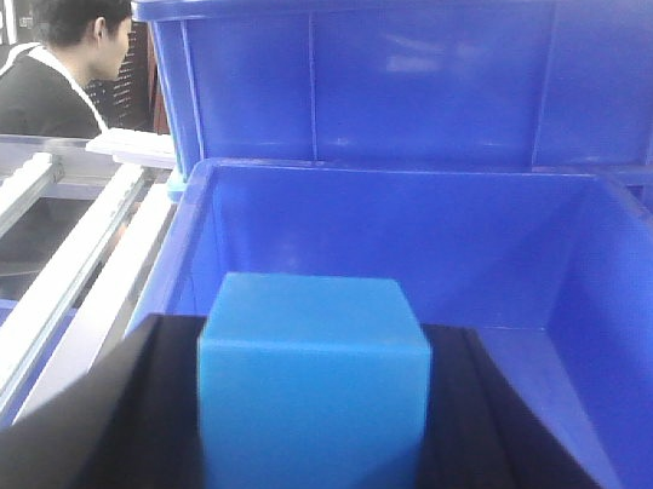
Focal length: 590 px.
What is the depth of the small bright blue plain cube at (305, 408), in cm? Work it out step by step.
True size ~ 3.5 cm
Endpoints: (200, 408), (425, 408)
Size in the image = 425 - 200 = 225 px
Depth = focal length * true size / size in the image = 590 * 3.5 / 225 = 9.2 cm
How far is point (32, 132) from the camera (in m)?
1.219
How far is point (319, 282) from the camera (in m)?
0.114
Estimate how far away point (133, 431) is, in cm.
8.6
